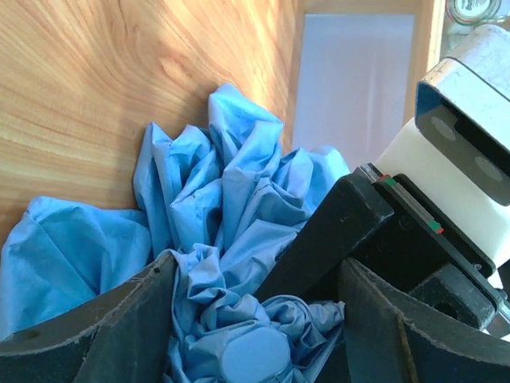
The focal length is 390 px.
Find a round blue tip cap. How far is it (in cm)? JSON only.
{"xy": [255, 360], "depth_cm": 11.7}
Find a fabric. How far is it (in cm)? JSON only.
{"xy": [229, 196], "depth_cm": 20.3}
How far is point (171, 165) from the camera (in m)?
0.198
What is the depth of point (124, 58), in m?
0.182
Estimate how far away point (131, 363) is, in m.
0.095
